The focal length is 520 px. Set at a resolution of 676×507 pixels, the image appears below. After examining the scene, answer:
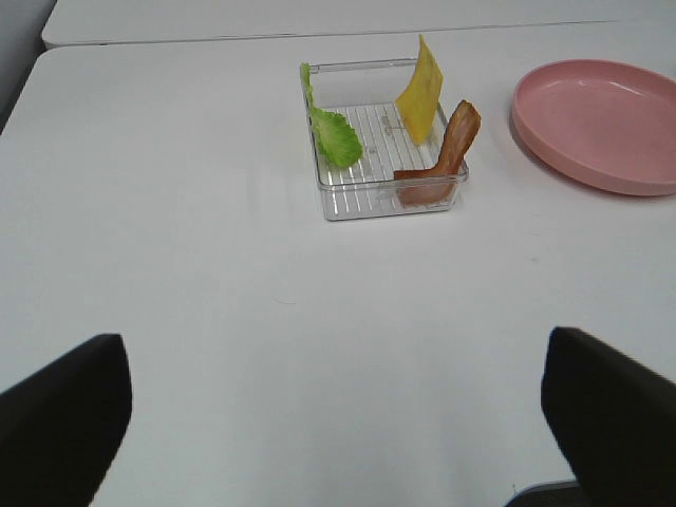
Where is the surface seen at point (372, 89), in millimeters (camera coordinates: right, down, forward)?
(41, -159, 587)

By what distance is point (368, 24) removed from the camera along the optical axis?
714 mm

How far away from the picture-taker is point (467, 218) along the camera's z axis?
1.593 ft

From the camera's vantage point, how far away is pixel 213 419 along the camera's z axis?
1.170ft

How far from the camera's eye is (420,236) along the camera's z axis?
1.541ft

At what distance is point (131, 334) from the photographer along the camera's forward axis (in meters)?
0.399

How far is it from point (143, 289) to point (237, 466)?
165 mm

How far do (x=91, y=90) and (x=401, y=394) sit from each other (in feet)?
1.605

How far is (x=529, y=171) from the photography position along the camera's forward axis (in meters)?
0.528

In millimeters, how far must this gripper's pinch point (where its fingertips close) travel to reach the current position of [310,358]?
275

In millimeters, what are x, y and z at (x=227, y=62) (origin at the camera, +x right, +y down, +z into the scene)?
(-134, -207, 647)

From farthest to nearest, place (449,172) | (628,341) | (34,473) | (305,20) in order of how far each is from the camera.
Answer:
(305,20)
(449,172)
(628,341)
(34,473)

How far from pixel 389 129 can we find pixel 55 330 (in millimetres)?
370

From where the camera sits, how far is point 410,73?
1.887 ft

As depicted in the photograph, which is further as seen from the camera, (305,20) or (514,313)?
(305,20)

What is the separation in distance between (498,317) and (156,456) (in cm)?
26.7

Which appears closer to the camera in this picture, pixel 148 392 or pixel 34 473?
pixel 34 473

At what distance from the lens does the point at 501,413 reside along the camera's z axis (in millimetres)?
363

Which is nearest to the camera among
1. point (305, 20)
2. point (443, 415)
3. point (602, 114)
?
point (443, 415)

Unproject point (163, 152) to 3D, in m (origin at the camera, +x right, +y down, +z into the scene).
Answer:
(-0.177, -0.080, 0.537)

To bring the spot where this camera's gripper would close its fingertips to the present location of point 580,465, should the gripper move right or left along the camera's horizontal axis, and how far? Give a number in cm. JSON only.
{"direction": "right", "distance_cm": 5.0}

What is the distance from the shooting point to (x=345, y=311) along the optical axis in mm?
416

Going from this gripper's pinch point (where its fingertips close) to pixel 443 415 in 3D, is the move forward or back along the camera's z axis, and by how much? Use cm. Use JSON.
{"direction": "forward", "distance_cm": 24.0}

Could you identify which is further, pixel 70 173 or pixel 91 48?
pixel 91 48

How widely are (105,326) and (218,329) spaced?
0.086 meters

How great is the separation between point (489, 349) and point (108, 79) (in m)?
0.519

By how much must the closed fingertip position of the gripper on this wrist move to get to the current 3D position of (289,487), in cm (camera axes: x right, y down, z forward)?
(-2.9, 13.0, 20.9)
